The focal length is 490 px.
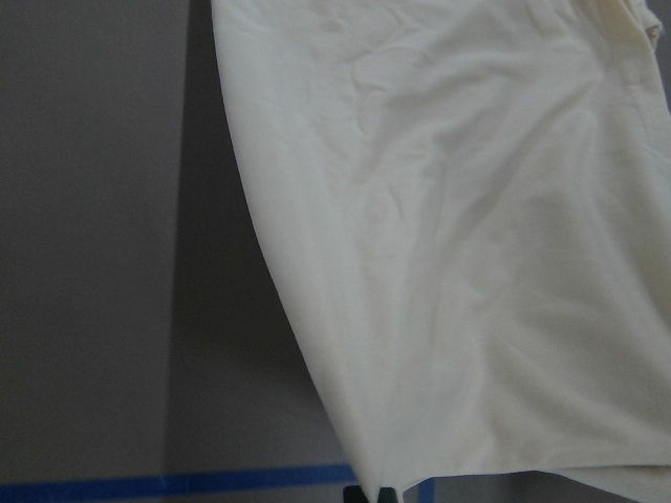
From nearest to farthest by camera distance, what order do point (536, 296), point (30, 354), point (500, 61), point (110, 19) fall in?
1. point (30, 354)
2. point (110, 19)
3. point (536, 296)
4. point (500, 61)

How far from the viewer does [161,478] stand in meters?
0.228

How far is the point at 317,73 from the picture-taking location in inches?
9.96

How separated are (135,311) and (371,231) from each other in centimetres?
11.8

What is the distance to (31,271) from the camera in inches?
8.68

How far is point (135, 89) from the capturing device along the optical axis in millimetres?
241

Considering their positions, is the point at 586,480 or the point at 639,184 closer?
the point at 586,480

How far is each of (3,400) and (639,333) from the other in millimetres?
325

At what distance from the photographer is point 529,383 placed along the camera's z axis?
0.822 ft

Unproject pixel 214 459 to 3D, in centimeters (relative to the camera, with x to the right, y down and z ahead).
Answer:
(-5.9, 9.9, 23.6)

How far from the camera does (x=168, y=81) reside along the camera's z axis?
246 mm

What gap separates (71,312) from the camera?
224 millimetres

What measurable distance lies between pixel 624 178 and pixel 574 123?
1.86 inches

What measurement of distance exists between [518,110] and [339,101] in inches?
4.58

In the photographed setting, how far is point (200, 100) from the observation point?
0.250 meters

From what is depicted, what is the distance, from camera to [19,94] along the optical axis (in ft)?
0.739

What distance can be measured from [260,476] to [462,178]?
18.8 centimetres

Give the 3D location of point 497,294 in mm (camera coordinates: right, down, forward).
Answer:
(86, 22, 261)

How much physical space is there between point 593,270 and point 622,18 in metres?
0.186

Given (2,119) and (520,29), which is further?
(520,29)

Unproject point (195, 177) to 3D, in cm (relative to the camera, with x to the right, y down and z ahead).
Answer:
(-7.1, -3.9, 24.6)

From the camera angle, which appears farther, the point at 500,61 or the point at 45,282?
the point at 500,61

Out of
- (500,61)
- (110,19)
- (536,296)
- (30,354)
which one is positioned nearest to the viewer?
(30,354)
